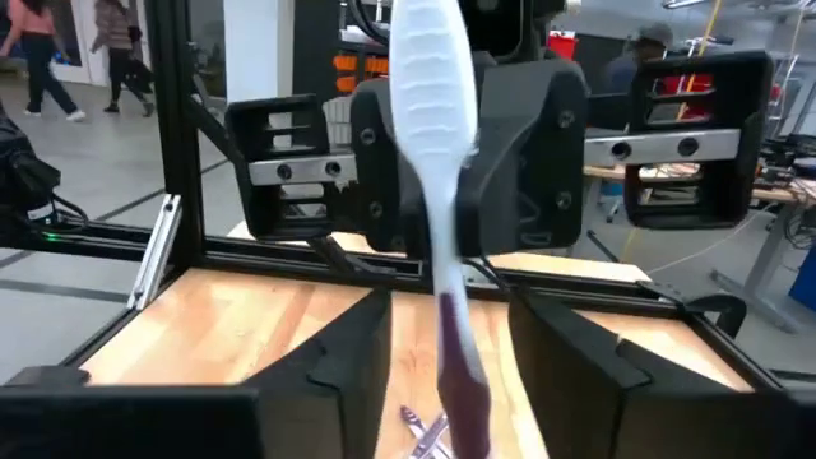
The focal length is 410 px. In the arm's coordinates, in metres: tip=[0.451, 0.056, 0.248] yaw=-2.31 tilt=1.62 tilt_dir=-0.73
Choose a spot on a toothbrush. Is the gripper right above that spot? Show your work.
Toothbrush: pixel (431, 83)
Where the gripper would land: (449, 300)
Offset right in the picture: about -0.011 m
Offset up in the picture: about 0.006 m
Picture right, in the arm's axes = (cos(yaw), sin(yaw)) = (cos(-2.31), sin(-2.31)) = (-0.674, -0.739)
Picture up, in the arm's axes = (-sin(yaw), cos(yaw)) = (0.739, -0.674)
Move = offset right * picture right + offset up * picture up = -0.011 * (-0.674, -0.739) + 0.006 * (0.739, -0.674) = (0.012, 0.004) m
Target = tip + move = (0.451, 0.056) + (0.012, 0.004) = (0.463, 0.060) m
Distance to move = sqrt(0.012^2 + 0.004^2) = 0.013 m
Lined up (within 0.02 m)? 0.013 < 0.02, so yes
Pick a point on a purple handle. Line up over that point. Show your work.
Purple handle: pixel (463, 390)
Where the gripper would land: (449, 300)
Offset right in the picture: about 0.003 m
Offset up in the picture: about -0.021 m
Picture right, in the arm's axes = (cos(yaw), sin(yaw)) = (cos(-2.31), sin(-2.31)) = (-0.674, -0.739)
Picture up, in the arm's axes = (-sin(yaw), cos(yaw)) = (0.739, -0.674)
Move = offset right * picture right + offset up * picture up = 0.003 * (-0.674, -0.739) + (-0.021) * (0.739, -0.674) = (-0.018, 0.012) m
Target = tip + move = (0.451, 0.056) + (-0.018, 0.012) = (0.433, 0.068) m
Distance to move = sqrt((-0.018)^2 + 0.012^2) = 0.022 m
Lined up already (within 0.02 m)? 0.022 >= 0.02, so no
